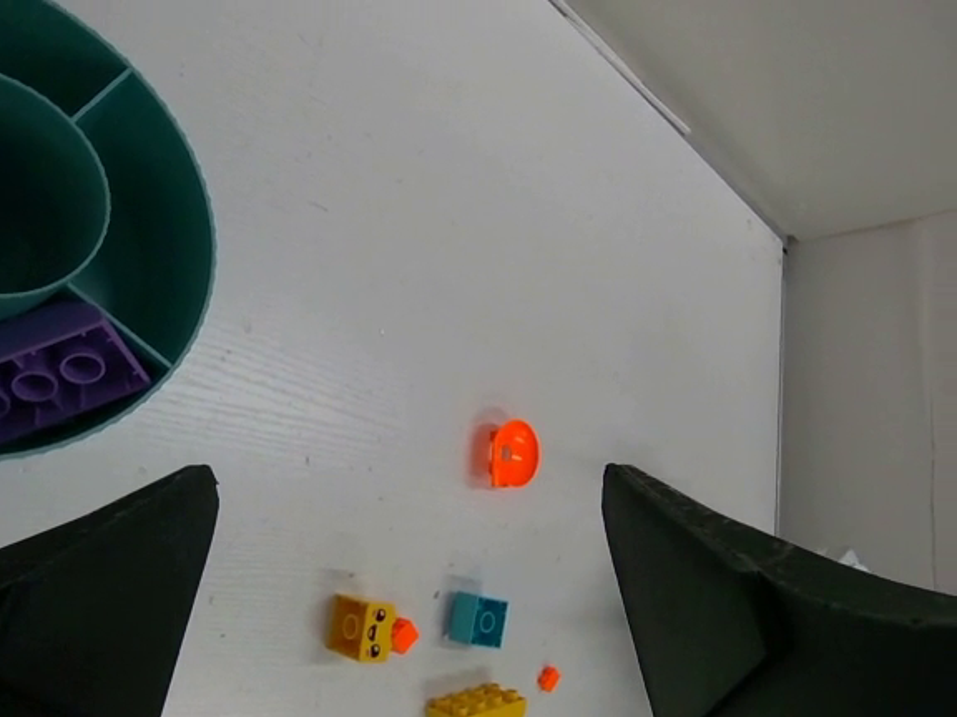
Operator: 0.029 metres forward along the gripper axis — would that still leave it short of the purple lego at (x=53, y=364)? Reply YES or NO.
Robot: YES.
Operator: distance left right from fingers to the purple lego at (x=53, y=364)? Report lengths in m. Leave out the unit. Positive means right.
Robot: -0.115
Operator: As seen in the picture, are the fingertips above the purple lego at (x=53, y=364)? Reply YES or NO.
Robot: NO.
